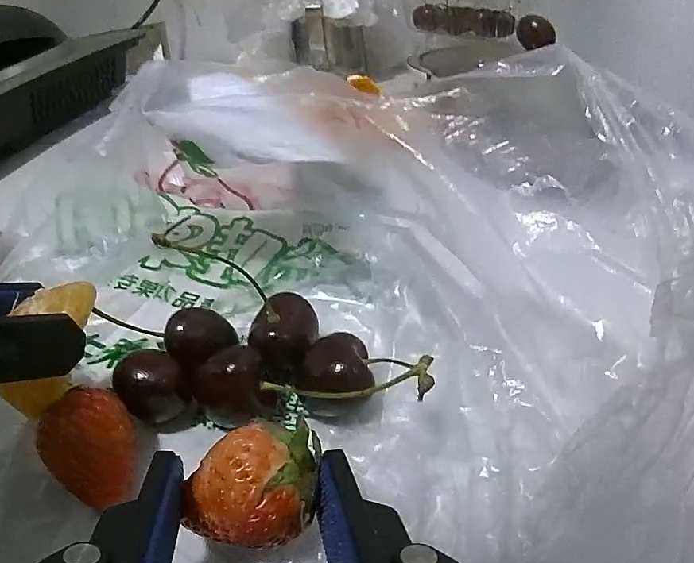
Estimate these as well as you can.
- What's the length of the vector from the point at <463, 253> to the green cap located at <251, 491>? Report lengths in cm. Leave out the unit.
= 10.4
- Report the depth value at the point at <500, 52>. Report lengths in cm. Leave out the unit.
= 32.2
- depth from camera for the green cap located at <251, 491>
Report lengths in cm. Leave out the unit.
= 9.7
- What's the depth to the point at <29, 69>? Report lengths in cm. Leave out the unit.
= 37.1
- Say the depth of the point at <57, 356>. Report lengths in cm. Leave out the unit.
= 11.8
- Could you figure out which of the point at <368, 465> and the point at <36, 351> is farther away?
= point at <368, 465>
